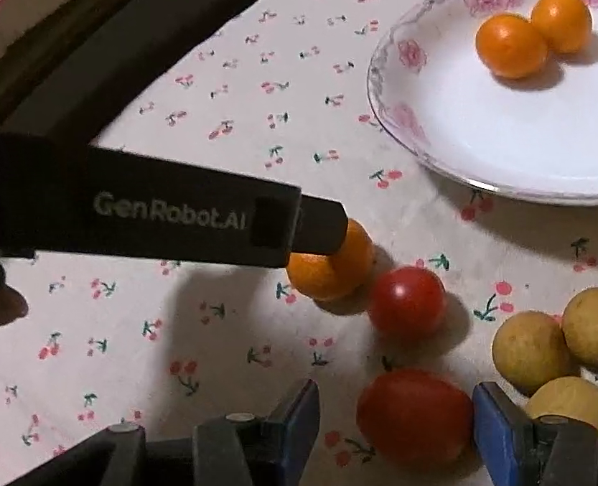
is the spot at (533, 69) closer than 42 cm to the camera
yes
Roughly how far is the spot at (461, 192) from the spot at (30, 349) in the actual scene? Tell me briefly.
About 24.0 cm.
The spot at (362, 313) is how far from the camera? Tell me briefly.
20.8 cm from the camera.
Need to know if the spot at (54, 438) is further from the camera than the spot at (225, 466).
yes
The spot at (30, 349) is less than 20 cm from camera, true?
no
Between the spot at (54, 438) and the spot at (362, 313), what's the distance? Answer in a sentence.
They're about 16.1 cm apart.
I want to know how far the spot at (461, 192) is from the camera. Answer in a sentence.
I'd estimate 22.5 cm.
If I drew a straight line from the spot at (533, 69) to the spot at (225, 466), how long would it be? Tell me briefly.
Just about 23.5 cm.
